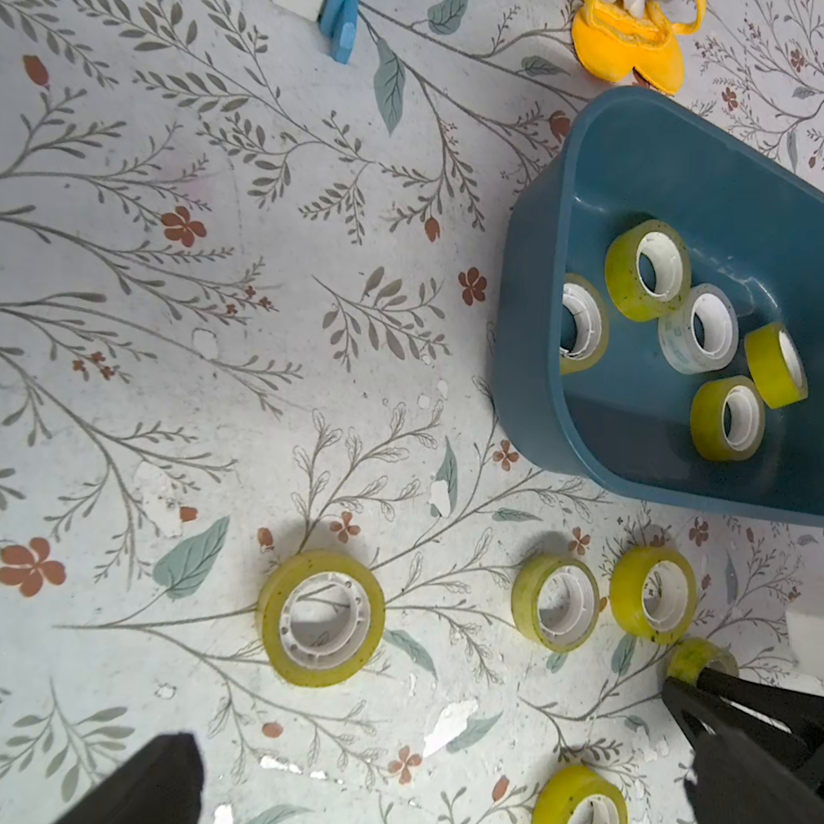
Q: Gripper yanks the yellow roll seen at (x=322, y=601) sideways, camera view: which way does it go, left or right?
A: Right.
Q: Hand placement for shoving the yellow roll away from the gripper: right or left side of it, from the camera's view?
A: Right.
